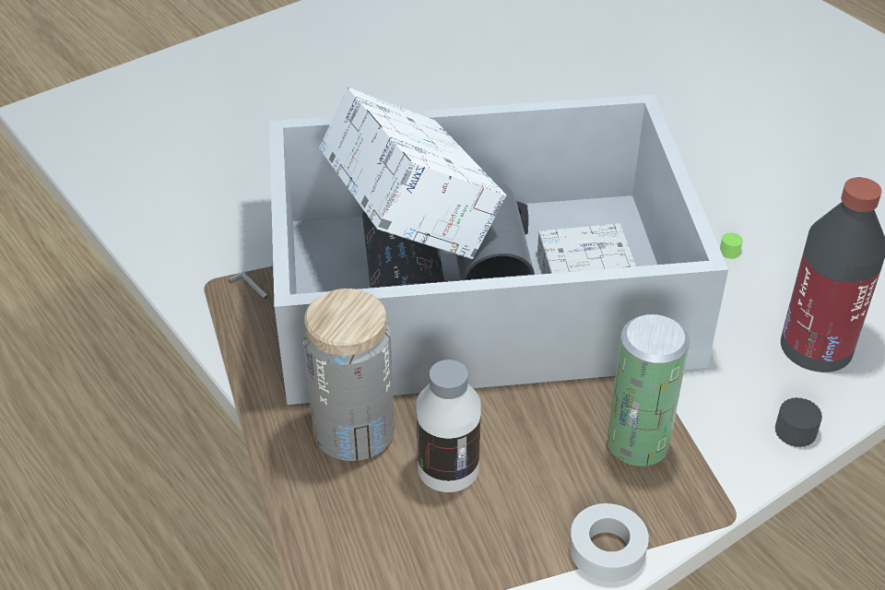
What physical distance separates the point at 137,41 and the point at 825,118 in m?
1.97

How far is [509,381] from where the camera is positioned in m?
1.11

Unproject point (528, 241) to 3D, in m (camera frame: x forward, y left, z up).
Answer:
(1.251, -0.087, 0.053)

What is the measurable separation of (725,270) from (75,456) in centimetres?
132.9

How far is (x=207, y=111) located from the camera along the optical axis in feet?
4.67

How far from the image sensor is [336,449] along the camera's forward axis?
3.405 ft

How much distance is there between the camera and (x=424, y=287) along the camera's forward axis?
1.03 m

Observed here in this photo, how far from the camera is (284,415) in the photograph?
1.09 m

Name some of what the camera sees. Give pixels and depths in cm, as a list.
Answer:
- cap (798, 422): 105.2 cm
- box (410, 174): 102.7 cm

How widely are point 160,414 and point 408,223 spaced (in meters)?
1.17

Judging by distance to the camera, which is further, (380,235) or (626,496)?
(380,235)

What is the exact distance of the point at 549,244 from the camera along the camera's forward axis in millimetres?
1201

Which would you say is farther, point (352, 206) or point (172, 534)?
point (172, 534)

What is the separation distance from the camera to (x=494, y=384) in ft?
3.65

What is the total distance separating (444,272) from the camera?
1.22m

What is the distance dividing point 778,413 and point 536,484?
221 millimetres

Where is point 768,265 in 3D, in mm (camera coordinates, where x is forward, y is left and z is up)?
(1232, -322, 30)

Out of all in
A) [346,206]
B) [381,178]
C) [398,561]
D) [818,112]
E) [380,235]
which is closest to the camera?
[398,561]
